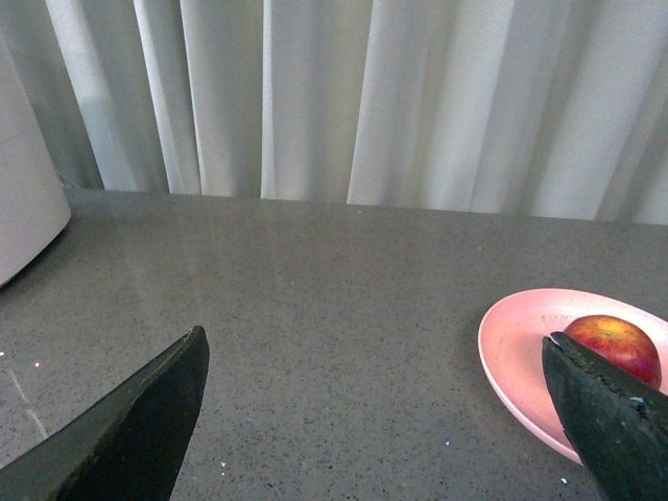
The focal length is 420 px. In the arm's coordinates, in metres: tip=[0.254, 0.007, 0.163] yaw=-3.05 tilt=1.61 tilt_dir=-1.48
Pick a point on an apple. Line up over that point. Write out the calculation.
Apple: pixel (616, 346)
Going straight down, the gripper lands: below the picture
Offset right in the picture ~ 0.230 m
Offset up in the picture ~ 0.189 m
Picture right, in the arm's axes = (cos(yaw), sin(yaw)) = (cos(-3.05), sin(-3.05)) = (-0.996, -0.091)
Picture up, in the arm's axes = (-sin(yaw), cos(yaw)) = (0.091, -0.996)
Move = offset right * picture right + offset up * picture up = 0.230 * (-0.996, -0.091) + 0.189 * (0.091, -0.996) = (-0.212, -0.209) m
New position = tip + move = (0.254, 0.007) + (-0.212, -0.209) = (0.042, -0.202) m
Length of the move = sqrt((-0.212)**2 + (-0.209)**2) = 0.298 m
Lined up to begin with (within 0.02 m)? 0.298 >= 0.02, so no
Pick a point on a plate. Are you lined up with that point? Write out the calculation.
Plate: pixel (517, 356)
Going straight down, the gripper lands: below the picture
Offset right in the picture ~ 0.183 m
Offset up in the picture ~ 0.244 m
Picture right, in the arm's axes = (cos(yaw), sin(yaw)) = (cos(-3.05), sin(-3.05)) = (-0.996, -0.091)
Picture up, in the arm's axes = (-sin(yaw), cos(yaw)) = (0.091, -0.996)
Move = offset right * picture right + offset up * picture up = 0.183 * (-0.996, -0.091) + 0.244 * (0.091, -0.996) = (-0.160, -0.260) m
New position = tip + move = (0.254, 0.007) + (-0.160, -0.260) = (0.094, -0.253) m
Length of the move = sqrt((-0.160)**2 + (-0.260)**2) = 0.305 m
Lined up (within 0.02 m)? 0.305 >= 0.02, so no
